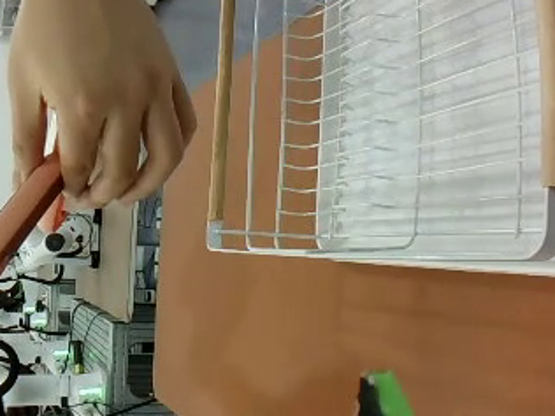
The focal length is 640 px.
[request] What depth would a depth sensor at the camera report for the point at <403, 371>? Use cm. No need to be exact. Format: JSON
[reply] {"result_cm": 56}
[request] Who's farther from the camera here, the point at <429, 320> or the point at <137, 395>? Format: JSON
[reply] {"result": "point at <137, 395>"}
[request] the depth at the point at <438, 62>? Use cm. No need to be exact. Format: JSON
[reply] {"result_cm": 56}
